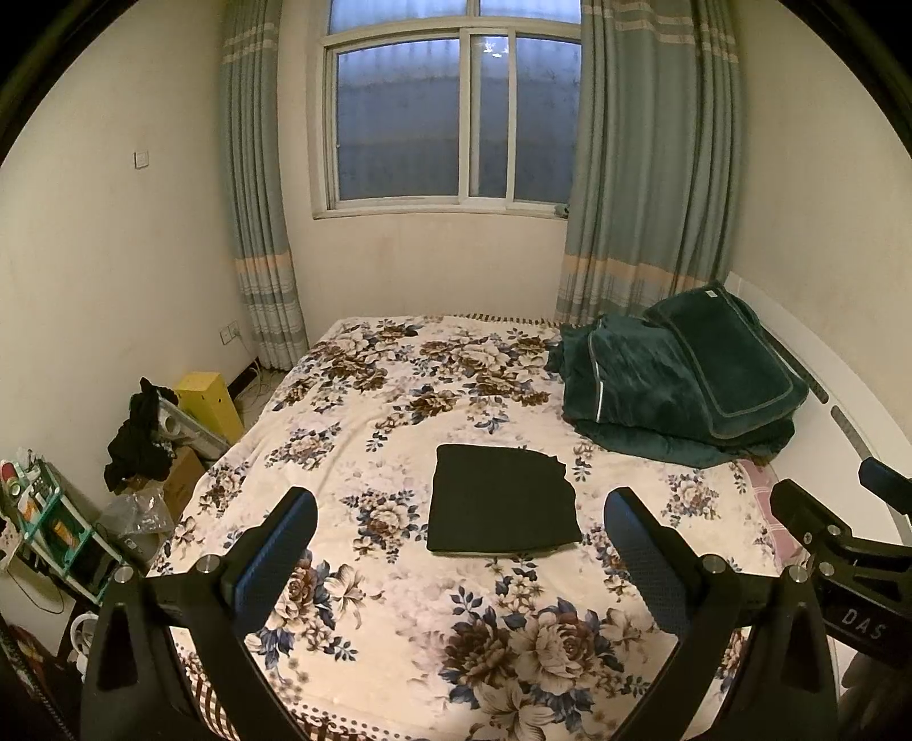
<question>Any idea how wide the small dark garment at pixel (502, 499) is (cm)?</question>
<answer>I'd say 31.3 centimetres.</answer>
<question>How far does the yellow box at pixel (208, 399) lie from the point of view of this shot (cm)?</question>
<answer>I'd say 138.1 centimetres.</answer>
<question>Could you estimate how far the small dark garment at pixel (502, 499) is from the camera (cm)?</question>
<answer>It's about 72.1 centimetres away.</answer>
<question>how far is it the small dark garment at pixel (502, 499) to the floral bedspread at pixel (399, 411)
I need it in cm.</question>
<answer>~48.5 centimetres</answer>
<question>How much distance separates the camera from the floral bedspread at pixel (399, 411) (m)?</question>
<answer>Depth: 1.080 metres.</answer>
